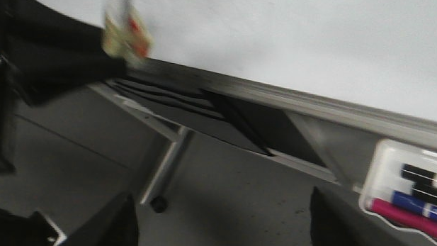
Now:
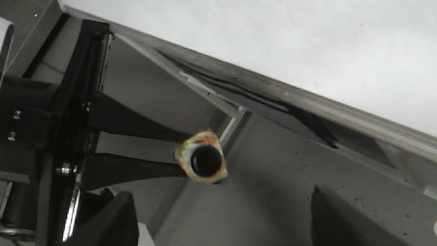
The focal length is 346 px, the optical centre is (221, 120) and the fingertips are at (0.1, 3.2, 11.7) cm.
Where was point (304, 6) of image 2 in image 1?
out of view
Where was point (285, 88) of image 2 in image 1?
[213, 77]
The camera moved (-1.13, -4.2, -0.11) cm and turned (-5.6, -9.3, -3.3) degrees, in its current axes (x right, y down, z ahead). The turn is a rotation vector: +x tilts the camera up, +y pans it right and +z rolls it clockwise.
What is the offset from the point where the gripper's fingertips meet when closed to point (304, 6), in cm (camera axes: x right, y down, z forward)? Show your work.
Same point in image 1: out of view, so can't triangulate
Depth ≈ 27.3 cm
Right of the camera = (x − centre x) × depth ÷ focal length = (304 − 221) × 27.3 ÷ 346 = 6.5 cm
Down from the camera = (y − centre y) × depth ÷ focal length = (6 − 120) × 27.3 ÷ 346 = -9.0 cm
From the fingertips = (right, down, depth) − fingertips = (6.5, -9.0, 27.3) − (0.1, 3.2, 11.7) = (6.4, -12.2, 15.6) cm
Between the fingers? no
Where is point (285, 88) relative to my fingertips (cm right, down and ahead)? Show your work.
Same point in image 1: (213, 77)
Lens distortion: small
Without the rotation = (213, 77) rotated by (5.6, 9.3, 3.3) degrees = (273, 43)
Shift in y = 43 − 88 = -45 px
Pixels from centre = 43 − 120 = -77 px
Depth = (focal length × move down − pixels from centre × move ahead) ÷ shift = (346 × (-4.2) − (-77) × (-0.11)) ÷ (-45) = (-1453.2 − 8.47) ÷ (-45) = -1461.67 ÷ (-45) = 32.5 cm
Right of the camera = (x − centre x) × depth ÷ focal length = (285 − 221) × 32.5 ÷ 346 = 6.0 cm
Down from the camera = (y − centre y) × depth ÷ focal length = (88 − 120) × 32.5 ÷ 346 = -3.0 cm
From the fingertips = (right, down, depth) − fingertips = (6.0, -3.0, 32.5) − (0.1, 3.2, 11.7) = (5.9, -6.2, 20.8) cm
Between the fingers? no
